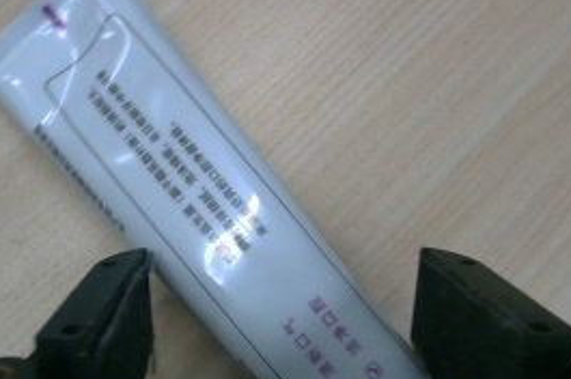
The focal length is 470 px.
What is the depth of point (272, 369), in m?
0.101
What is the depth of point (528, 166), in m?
0.128
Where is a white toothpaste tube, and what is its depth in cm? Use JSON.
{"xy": [85, 69], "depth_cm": 10.5}
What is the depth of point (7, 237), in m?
0.115
